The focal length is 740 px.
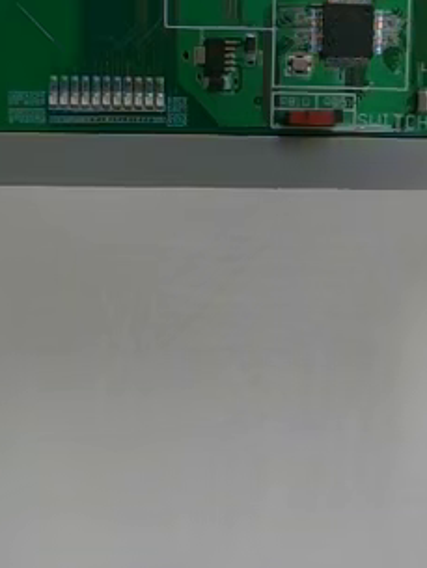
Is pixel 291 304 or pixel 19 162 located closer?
pixel 19 162

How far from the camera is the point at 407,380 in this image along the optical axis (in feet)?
1.003

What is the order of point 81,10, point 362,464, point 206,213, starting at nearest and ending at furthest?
point 81,10 < point 206,213 < point 362,464

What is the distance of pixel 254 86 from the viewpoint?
0.451 ft

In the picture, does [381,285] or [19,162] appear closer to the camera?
[19,162]

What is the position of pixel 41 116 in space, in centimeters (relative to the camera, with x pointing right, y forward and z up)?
(-3.2, 13.8, 3.2)

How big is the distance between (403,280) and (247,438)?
0.301ft

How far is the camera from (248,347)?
11.84 inches

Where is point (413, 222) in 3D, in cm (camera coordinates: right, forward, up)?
(8.1, 29.3, 2.5)

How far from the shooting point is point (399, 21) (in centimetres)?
13.6

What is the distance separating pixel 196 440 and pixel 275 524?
1.95 inches

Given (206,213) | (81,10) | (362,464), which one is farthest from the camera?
(362,464)

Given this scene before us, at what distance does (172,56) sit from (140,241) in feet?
0.520

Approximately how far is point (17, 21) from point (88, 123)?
0.074 feet

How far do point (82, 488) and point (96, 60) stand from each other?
21.7cm

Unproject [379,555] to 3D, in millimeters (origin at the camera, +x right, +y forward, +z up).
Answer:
(71, 318, -116)

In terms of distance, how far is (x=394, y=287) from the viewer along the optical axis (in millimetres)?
298

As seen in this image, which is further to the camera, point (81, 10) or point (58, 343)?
point (58, 343)

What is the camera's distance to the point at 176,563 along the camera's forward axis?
0.316 metres

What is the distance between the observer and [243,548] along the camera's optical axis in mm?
316

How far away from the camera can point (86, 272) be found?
11.52 inches

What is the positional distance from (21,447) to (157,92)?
20.8cm

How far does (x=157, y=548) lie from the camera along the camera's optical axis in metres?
0.315
